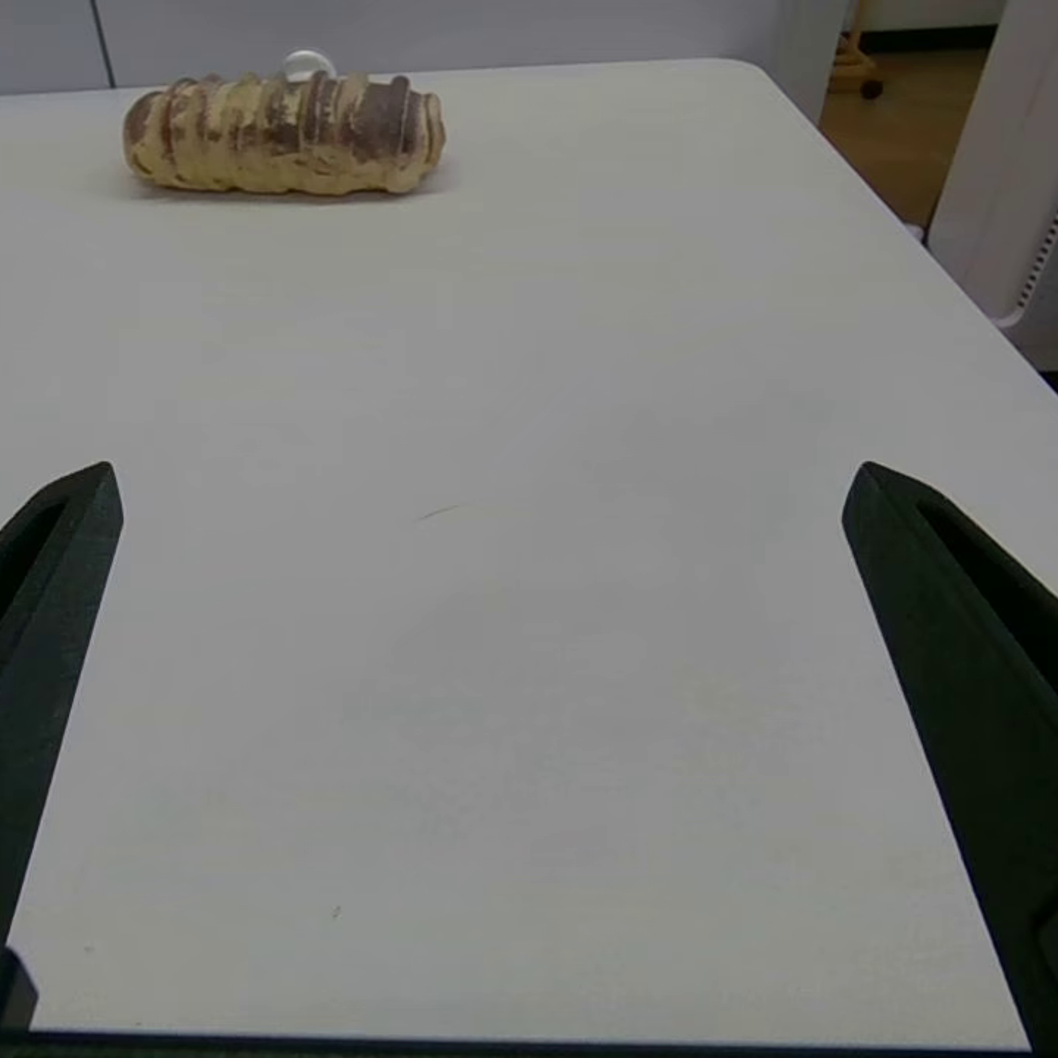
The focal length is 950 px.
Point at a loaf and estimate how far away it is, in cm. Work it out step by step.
Position in the image: (284, 134)
Edges: (124, 133), (444, 133)
Apparent size = 444 - 124 = 320 px
Real size ~ 15.6 cm
Depth = focal length * real size / apparent size = 950 * 15.6 / 320 = 46.3 cm
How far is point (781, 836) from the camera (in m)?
0.207
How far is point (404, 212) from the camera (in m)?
0.460
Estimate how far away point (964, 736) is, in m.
0.099
